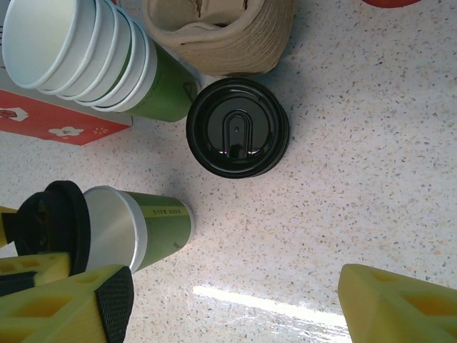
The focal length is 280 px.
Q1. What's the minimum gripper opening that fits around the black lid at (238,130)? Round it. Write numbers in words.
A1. nine centimetres

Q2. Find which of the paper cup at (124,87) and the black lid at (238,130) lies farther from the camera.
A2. the black lid

